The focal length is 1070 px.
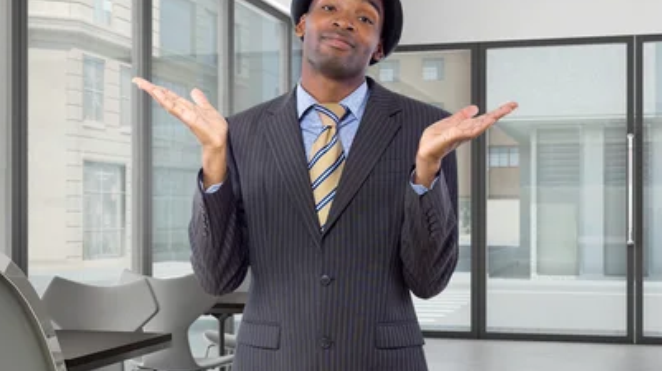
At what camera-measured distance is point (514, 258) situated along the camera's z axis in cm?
949

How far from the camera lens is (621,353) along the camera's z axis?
862cm

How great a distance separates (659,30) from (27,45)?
19.9ft

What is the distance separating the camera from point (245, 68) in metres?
7.61

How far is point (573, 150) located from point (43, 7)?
5629 millimetres

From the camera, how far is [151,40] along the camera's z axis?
5.98m

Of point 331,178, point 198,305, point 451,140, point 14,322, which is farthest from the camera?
point 198,305

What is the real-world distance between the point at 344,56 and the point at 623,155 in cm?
778

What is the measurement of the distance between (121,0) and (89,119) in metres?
0.76

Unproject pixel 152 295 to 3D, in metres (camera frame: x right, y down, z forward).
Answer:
(-0.75, 0.46, 4.44)

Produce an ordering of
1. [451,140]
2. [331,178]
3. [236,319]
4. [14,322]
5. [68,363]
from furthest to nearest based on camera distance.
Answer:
[236,319]
[68,363]
[331,178]
[451,140]
[14,322]

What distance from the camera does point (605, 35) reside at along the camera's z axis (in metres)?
9.22

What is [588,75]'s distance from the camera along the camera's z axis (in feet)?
30.6

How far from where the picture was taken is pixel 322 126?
200cm

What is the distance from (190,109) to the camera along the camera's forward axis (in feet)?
5.51

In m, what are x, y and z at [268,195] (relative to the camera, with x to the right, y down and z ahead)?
(-0.11, 0.02, 1.93)

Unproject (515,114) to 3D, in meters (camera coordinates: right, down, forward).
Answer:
(1.63, -0.62, 9.47)

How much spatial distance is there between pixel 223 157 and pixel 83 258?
11.9 ft

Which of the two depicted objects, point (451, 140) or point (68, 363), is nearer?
point (451, 140)

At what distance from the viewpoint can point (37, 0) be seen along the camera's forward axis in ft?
16.0

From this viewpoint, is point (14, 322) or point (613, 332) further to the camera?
point (613, 332)

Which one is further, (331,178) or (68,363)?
(68,363)

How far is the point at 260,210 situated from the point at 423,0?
7942 mm
